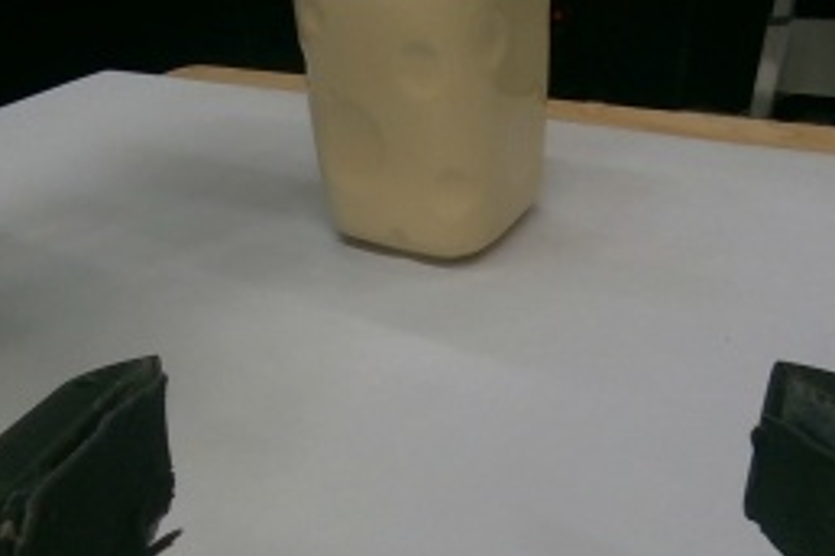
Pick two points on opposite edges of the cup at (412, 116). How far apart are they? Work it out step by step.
Physical size ~ 9.9 cm
Endpoints: (312, 116), (545, 116)
Size in pixels = 545 - 312 = 233 px
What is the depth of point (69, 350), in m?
0.28
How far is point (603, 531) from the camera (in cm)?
18.5
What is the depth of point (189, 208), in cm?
37.7
